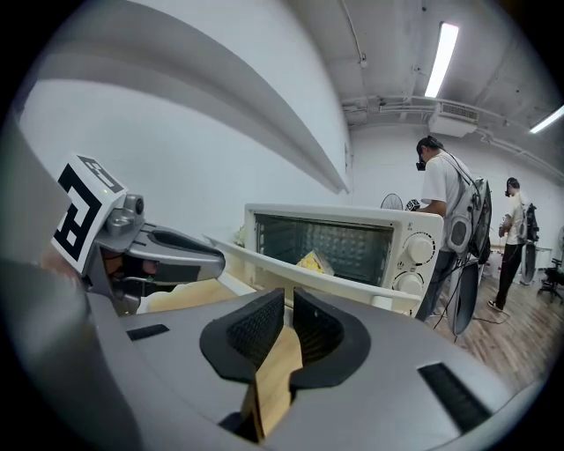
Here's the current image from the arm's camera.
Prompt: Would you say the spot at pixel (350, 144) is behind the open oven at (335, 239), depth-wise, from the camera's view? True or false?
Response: True.

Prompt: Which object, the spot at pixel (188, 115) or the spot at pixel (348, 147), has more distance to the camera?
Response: spot at pixel (348, 147)

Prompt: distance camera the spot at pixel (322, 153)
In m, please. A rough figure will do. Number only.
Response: 1.0

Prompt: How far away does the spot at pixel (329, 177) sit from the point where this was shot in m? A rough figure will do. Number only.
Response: 1.7

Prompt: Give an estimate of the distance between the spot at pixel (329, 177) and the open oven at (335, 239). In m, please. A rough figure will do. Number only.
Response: 1.4

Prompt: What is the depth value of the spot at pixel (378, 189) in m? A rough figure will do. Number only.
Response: 2.4

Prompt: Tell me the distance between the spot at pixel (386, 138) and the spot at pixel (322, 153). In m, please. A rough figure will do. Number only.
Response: 2.5

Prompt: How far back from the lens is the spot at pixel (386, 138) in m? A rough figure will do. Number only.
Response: 2.2

